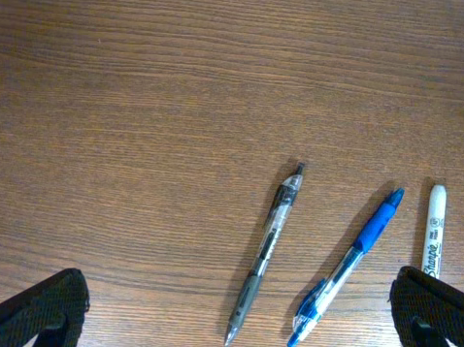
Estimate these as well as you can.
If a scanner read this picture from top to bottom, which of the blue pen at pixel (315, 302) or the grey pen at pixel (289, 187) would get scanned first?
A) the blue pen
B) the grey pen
B
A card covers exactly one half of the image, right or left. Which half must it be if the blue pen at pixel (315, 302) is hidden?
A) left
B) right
B
